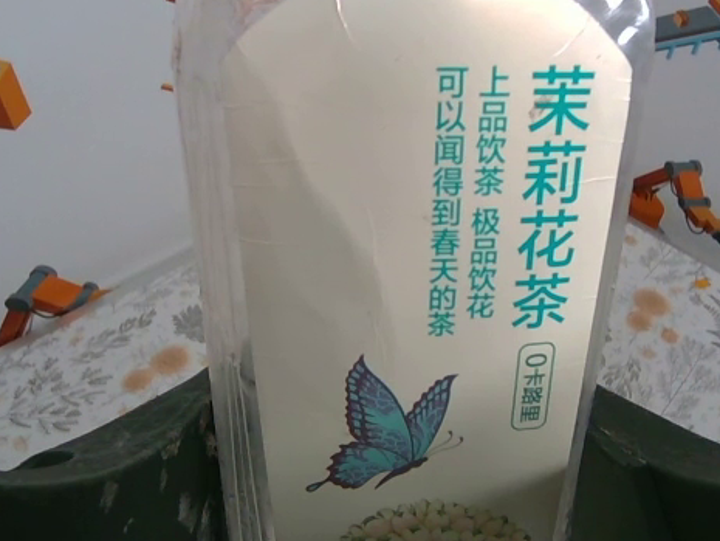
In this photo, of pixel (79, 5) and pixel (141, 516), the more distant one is pixel (79, 5).
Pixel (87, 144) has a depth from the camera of 68.0 cm.
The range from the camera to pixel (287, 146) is 7.2 cm.
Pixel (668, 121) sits 83.1 cm from the camera.
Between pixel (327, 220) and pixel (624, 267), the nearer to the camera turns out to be pixel (327, 220).
